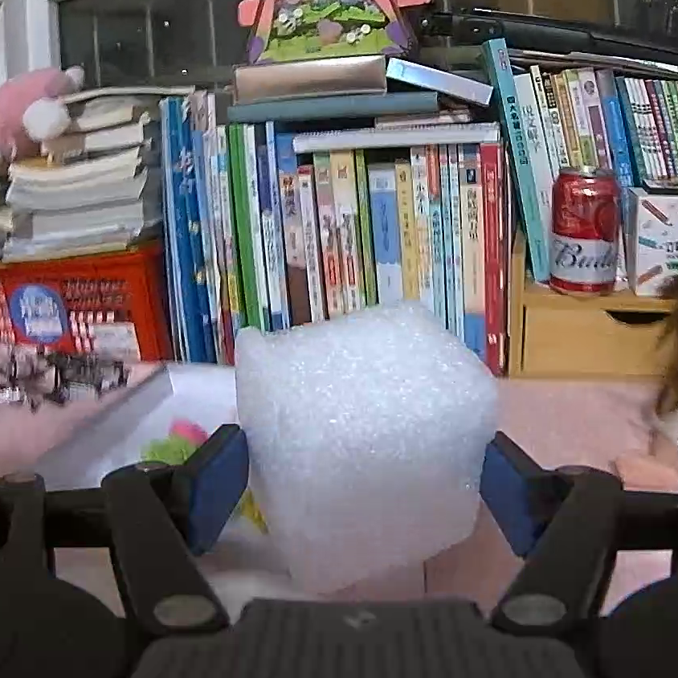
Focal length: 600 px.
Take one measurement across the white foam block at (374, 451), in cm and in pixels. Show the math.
True size: about 5.5 cm
Edges: (250, 469), (494, 434)
Size in pixels = sqrt((494 - 250)^2 + (469 - 434)^2) = 246 px
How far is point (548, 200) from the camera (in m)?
0.56
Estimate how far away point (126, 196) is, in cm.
57.8
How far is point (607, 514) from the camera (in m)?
0.08
